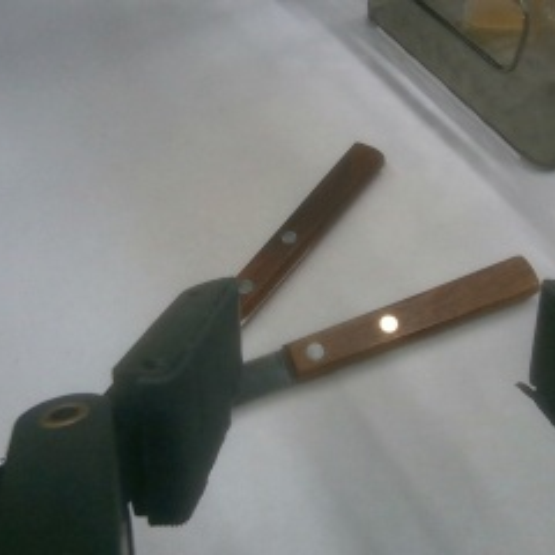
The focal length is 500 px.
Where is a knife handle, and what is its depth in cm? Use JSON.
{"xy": [502, 283], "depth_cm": 18.8}
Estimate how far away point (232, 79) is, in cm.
26.0
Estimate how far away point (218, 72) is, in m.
0.263
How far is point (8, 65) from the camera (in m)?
0.262
